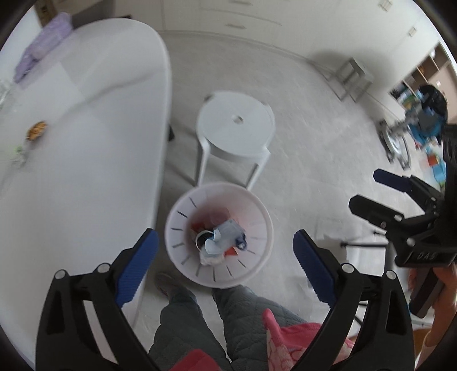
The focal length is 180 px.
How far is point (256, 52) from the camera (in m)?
1.314
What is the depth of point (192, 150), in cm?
99.5
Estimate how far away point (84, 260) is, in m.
0.146
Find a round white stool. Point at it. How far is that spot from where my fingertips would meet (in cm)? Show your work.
Where the fingertips would meet: pixel (225, 231), depth: about 13.1 cm
Round white stool: pixel (235, 126), depth: about 57.4 cm
Ahead = object depth - fingertip depth = 57.4 - 13.1 = 44.3 cm
Right of the fingertips: about 3.6 cm
Down from the fingertips: about -23.6 cm
Straight-line distance = sqrt(ahead^2 + right^2 + down^2) = sqrt(44.3^2 + 3.6^2 + (-23.6)^2) = 50.3 cm
